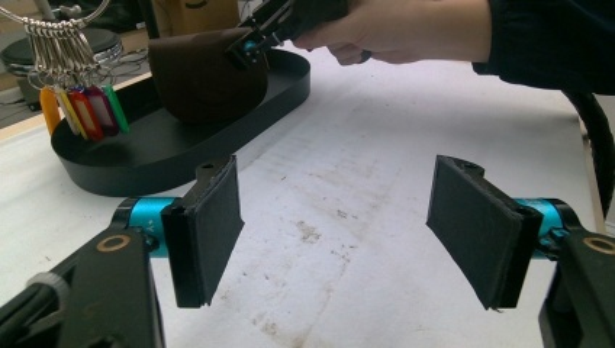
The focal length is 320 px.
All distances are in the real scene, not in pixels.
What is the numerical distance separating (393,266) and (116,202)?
0.214 m

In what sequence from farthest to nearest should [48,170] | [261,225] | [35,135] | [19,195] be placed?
[35,135], [48,170], [19,195], [261,225]

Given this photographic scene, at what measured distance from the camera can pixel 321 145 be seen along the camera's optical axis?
30.7 centimetres

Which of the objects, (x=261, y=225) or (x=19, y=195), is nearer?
(x=261, y=225)

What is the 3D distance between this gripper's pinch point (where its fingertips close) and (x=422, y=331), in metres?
0.108

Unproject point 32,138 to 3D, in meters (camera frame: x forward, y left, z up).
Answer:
(0.319, 0.281, 0.036)

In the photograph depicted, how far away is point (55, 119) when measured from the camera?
273 mm

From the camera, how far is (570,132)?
32.5cm

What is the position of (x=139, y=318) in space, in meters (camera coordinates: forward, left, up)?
(0.049, 0.026, -0.022)

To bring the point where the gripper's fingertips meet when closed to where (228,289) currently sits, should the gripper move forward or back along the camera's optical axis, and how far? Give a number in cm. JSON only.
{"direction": "forward", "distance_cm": 7.5}

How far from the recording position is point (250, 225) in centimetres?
22.8

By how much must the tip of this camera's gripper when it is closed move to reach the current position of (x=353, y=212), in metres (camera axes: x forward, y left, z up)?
(0.124, -0.025, -0.021)

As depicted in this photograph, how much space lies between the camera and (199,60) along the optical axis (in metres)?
0.291

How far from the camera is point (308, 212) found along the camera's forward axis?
0.780 ft

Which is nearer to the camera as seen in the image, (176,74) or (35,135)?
(176,74)

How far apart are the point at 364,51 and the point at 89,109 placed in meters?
0.265

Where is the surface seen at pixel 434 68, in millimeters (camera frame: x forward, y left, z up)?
(461, -186, 155)

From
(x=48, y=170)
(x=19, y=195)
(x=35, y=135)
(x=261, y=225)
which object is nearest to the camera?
(x=261, y=225)

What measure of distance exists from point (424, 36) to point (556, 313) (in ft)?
0.962

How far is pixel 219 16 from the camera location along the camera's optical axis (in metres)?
2.329

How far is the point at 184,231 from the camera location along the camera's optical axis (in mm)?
74

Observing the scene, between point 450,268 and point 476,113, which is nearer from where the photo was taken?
point 450,268

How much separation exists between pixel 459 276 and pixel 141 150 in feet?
0.946

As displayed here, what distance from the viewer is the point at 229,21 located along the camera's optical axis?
7.840ft

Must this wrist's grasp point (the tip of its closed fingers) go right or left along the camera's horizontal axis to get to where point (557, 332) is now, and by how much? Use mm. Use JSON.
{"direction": "right", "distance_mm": 45}

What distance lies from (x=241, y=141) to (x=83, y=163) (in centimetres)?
14.4

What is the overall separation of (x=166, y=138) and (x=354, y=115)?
0.662 feet
